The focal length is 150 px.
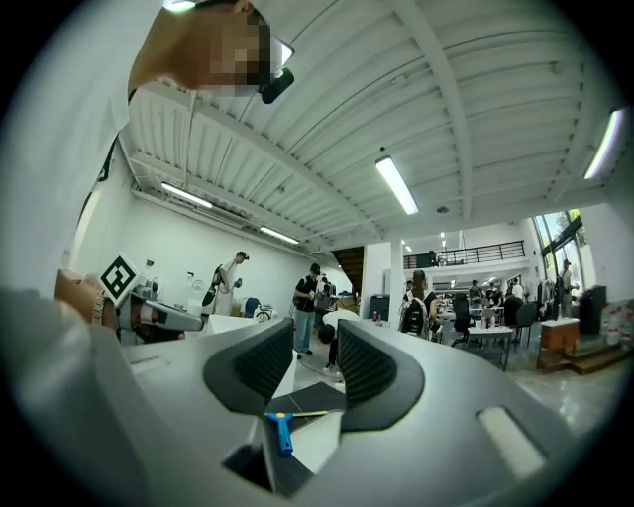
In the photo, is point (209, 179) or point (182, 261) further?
point (182, 261)

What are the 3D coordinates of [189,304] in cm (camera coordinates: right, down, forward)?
(-315.2, 137.0, 290.9)

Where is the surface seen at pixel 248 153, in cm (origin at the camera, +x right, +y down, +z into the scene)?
(-102.1, -140.4, 187.5)

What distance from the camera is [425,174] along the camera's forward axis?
5.703 feet

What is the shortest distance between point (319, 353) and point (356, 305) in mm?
1901

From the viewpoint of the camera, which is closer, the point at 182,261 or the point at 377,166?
the point at 377,166

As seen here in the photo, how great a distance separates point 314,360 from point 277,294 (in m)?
3.000

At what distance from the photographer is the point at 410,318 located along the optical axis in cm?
162.4

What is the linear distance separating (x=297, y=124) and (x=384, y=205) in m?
2.032

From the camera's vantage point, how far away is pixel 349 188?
2370 mm

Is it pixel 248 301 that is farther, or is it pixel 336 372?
pixel 248 301

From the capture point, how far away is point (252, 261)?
15.050 feet

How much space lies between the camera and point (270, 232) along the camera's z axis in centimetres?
374.6

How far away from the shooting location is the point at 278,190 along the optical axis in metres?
2.658

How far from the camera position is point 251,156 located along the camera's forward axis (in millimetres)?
1925

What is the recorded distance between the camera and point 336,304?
3623mm

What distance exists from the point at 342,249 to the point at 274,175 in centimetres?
304.1
